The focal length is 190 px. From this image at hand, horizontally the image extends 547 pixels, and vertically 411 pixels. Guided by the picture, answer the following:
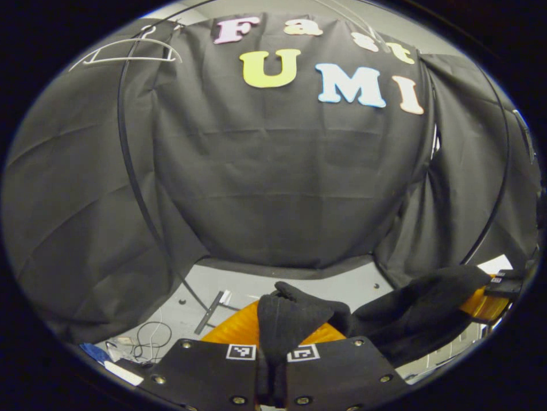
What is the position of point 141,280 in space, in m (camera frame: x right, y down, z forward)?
(-0.804, 0.512, 0.815)

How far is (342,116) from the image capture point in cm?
66.2

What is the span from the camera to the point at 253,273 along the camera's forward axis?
113.4 cm

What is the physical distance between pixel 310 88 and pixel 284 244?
933mm

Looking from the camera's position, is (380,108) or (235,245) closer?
(380,108)

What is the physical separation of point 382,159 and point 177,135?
1.01 m

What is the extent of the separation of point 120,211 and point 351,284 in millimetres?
1366

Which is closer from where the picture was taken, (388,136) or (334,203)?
(388,136)

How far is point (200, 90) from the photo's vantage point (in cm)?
66.2

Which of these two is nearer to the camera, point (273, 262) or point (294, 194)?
point (294, 194)

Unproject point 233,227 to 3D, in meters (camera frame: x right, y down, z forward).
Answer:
(-0.229, 0.147, 1.035)

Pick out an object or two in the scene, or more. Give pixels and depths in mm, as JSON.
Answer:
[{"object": "booth wall", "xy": [278, 188], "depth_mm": 867}]

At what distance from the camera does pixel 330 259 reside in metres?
1.04

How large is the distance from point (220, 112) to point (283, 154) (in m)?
0.38

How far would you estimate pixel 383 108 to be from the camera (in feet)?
1.96

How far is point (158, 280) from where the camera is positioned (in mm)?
942

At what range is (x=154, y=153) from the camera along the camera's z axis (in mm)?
850

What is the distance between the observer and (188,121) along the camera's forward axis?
29.65 inches
